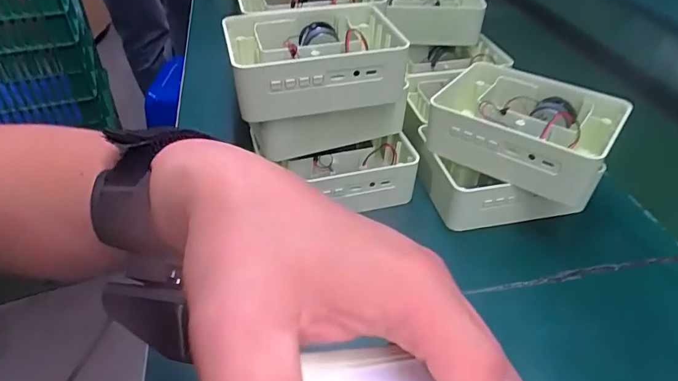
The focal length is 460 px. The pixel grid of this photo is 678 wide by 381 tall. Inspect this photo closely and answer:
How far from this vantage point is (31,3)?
2.795ft

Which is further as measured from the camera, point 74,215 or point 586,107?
point 586,107

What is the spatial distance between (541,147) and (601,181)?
11.4 cm

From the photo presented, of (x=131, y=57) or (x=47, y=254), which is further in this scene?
(x=131, y=57)

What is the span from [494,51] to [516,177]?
274 mm

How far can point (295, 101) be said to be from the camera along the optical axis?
365mm

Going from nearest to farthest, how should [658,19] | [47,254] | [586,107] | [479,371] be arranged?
1. [479,371]
2. [47,254]
3. [586,107]
4. [658,19]

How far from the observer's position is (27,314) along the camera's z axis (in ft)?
3.645

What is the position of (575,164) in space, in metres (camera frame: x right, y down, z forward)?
(0.174, -0.019, 0.342)

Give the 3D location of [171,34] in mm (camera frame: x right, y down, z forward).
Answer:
(-560, -520, 1529)

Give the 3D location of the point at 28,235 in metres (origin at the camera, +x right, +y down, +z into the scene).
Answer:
(-0.157, 0.023, 0.229)

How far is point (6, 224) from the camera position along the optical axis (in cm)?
23.1

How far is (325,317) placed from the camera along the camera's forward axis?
0.434 feet

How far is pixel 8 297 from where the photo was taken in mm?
1165

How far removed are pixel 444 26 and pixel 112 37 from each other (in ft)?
6.385

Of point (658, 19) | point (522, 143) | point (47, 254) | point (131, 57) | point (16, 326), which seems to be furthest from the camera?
point (131, 57)

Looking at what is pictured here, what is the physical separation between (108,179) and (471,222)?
0.301 metres

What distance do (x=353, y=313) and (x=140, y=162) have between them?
11.0 centimetres

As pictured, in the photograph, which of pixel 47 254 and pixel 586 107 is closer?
pixel 47 254

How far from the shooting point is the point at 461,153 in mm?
398

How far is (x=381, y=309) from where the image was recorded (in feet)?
0.448

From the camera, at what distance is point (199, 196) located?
0.534ft

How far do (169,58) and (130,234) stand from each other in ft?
4.775
